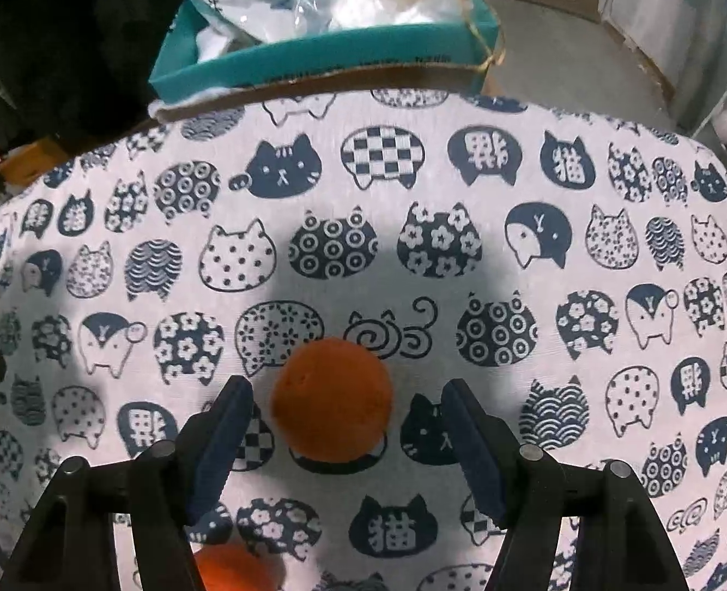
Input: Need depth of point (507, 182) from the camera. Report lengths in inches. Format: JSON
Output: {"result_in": 6.0}
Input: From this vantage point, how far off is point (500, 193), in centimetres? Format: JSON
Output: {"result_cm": 15.2}
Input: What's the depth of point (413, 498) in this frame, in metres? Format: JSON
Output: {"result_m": 0.127}
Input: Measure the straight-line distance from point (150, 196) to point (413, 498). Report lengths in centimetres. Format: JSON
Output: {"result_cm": 20.6}
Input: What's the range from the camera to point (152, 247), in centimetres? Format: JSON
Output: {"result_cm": 15.7}
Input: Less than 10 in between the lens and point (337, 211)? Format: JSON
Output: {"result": true}
